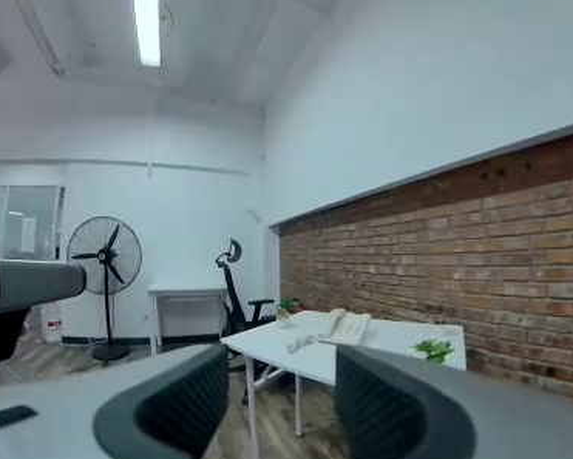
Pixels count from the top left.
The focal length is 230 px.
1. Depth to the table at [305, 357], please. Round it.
Around 66 cm.
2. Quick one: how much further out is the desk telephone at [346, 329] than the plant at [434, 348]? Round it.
Around 30 cm.
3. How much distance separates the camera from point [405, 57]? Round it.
Around 98 cm.
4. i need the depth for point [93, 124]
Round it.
Around 222 cm.
